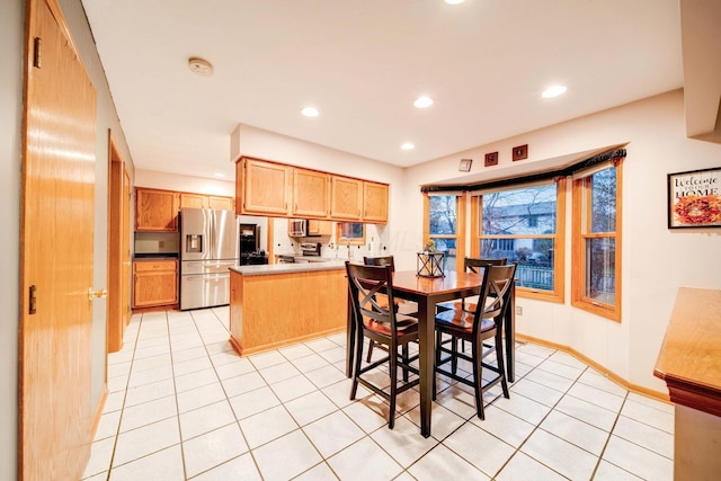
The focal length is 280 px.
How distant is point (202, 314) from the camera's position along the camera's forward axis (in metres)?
4.54

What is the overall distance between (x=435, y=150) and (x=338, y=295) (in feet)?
7.66

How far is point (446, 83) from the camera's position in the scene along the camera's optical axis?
2193 millimetres

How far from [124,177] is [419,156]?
3692mm

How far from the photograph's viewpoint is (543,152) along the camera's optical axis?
9.79 ft

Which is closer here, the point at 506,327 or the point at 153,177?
the point at 506,327

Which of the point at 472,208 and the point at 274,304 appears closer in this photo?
the point at 274,304

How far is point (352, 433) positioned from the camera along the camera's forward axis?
1.81 metres

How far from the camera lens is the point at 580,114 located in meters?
2.65

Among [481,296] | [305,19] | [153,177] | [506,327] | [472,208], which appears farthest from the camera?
[153,177]

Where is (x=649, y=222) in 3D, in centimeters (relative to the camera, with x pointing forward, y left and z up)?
(230, -237, 15)

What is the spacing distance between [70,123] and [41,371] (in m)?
1.01

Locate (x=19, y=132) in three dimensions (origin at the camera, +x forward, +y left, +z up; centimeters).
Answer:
(87, 105, 33)

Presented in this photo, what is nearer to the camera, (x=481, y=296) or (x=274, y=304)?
(x=481, y=296)

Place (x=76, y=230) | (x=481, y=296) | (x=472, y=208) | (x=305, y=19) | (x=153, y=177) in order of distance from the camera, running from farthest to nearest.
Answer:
(x=153, y=177) → (x=472, y=208) → (x=481, y=296) → (x=305, y=19) → (x=76, y=230)

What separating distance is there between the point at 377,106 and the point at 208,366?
2.95 metres

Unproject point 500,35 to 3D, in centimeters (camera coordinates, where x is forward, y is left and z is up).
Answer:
(166, -83, 122)

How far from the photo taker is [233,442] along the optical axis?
1.72m

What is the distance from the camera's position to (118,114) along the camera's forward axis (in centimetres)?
283

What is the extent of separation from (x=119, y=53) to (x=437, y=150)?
10.7 ft

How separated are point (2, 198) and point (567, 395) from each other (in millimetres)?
3350

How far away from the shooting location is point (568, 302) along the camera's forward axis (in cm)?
320

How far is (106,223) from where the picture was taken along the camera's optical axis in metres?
2.12
